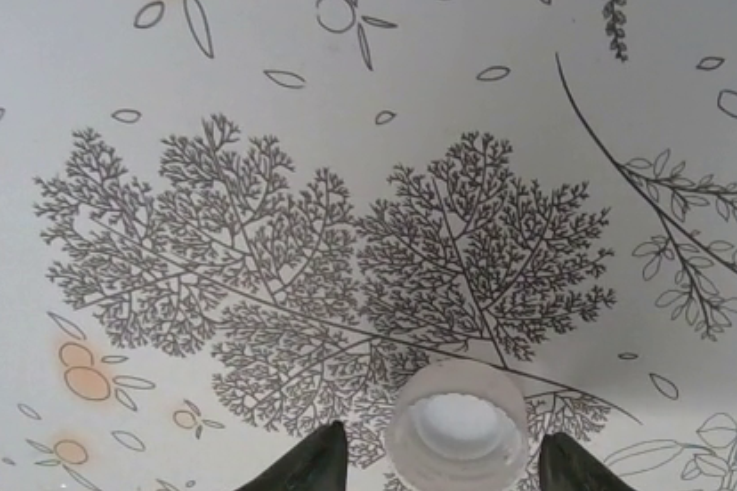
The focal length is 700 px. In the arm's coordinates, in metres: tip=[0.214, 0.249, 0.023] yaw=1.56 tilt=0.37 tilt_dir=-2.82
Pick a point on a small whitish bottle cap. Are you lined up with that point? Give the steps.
Small whitish bottle cap: at (456, 443)
Going straight down, the gripper lands at: (445, 430)
Offset right in the image ~ 0.003 m
Offset up in the image ~ -0.003 m
Image right, in the arm's axes = (cos(yaw), sin(yaw)) = (cos(1.56), sin(1.56)) = (0.011, 1.000)
Image up, in the arm's axes = (-sin(yaw), cos(yaw)) = (-1.000, 0.011)
Move = offset right * image right + offset up * image up = 0.003 * (0.011, 1.000) + (-0.003) * (-1.000, 0.011) = (0.003, 0.003) m
New position = tip + move = (0.214, 0.249) + (0.003, 0.003) = (0.217, 0.252) m
Length of the move = sqrt(0.003**2 + 0.003**2) = 0.004 m
Lined up (within 0.02 m)? 0.004 < 0.02, so yes
